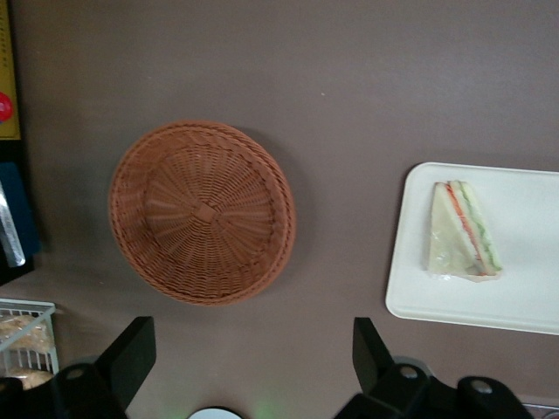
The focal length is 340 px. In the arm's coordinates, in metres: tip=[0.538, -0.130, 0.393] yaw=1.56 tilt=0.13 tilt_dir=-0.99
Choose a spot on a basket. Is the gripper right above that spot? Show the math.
Basket: at (201, 212)
Going straight down, the gripper lands at: (299, 188)
Offset right in the image ≈ -0.160 m
Offset up in the image ≈ -0.038 m
Image right, in the arm's axes = (cos(yaw), sin(yaw)) = (cos(1.56), sin(1.56)) = (0.011, 1.000)
Image up, in the arm's axes = (-sin(yaw), cos(yaw)) = (-1.000, 0.011)
Move = offset right · image right + offset up · image up = -0.160 · (0.011, 1.000) + (-0.038) · (-1.000, 0.011) = (0.036, -0.160) m
Target = tip + move = (0.538, -0.130) + (0.036, -0.160) = (0.574, -0.290) m
Distance to move = √(0.036² + (-0.160)²) = 0.164 m
Lined up (within 0.02 m)? 0.164 ≥ 0.02, so no
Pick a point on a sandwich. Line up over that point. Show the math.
Sandwich: at (462, 232)
Going straight down, the gripper lands at: (299, 188)
Offset right in the image ≈ 0.229 m
Offset up in the image ≈ -0.049 m
Image right, in the arm's axes = (cos(yaw), sin(yaw)) = (cos(1.56), sin(1.56)) = (0.011, 1.000)
Image up, in the arm's axes = (-sin(yaw), cos(yaw)) = (-1.000, 0.011)
Move = offset right · image right + offset up · image up = 0.229 · (0.011, 1.000) + (-0.049) · (-1.000, 0.011) = (0.052, 0.228) m
Target = tip + move = (0.538, -0.130) + (0.052, 0.228) = (0.590, 0.098) m
Distance to move = √(0.052² + 0.228²) = 0.234 m
Already lined up (within 0.02 m)? 0.234 ≥ 0.02, so no
